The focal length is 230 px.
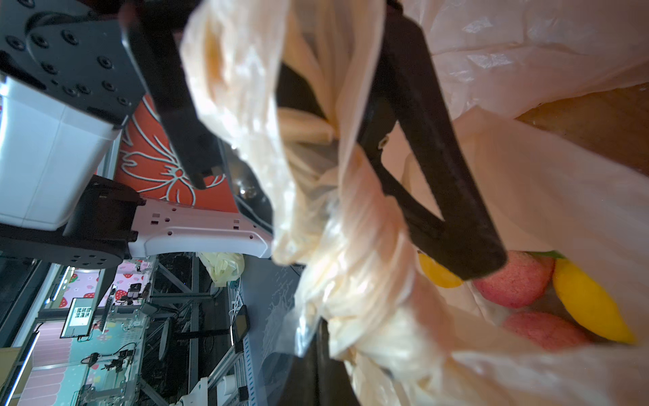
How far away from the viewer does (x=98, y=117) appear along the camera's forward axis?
0.170m

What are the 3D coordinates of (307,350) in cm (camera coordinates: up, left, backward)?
(-4.6, 0.3, -7.3)

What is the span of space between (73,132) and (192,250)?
0.194 m

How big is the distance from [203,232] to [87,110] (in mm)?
191

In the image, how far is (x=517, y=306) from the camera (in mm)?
235

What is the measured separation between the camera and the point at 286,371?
516 millimetres

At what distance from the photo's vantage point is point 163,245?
0.305m

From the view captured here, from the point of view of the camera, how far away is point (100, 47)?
13.2 cm

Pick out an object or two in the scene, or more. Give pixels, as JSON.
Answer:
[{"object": "peach", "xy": [512, 280]}]

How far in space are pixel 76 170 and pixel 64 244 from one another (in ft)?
0.360

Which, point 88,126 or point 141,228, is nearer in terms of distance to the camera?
point 88,126

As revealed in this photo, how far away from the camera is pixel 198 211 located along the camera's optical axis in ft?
1.097

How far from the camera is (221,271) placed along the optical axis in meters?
0.785

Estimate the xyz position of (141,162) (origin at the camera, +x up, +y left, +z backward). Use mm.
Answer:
(83, 441, -567)

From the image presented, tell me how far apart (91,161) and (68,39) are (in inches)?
4.03

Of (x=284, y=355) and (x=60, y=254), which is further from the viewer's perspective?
(x=284, y=355)

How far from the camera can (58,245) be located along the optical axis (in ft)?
0.803

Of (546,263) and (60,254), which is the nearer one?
(546,263)
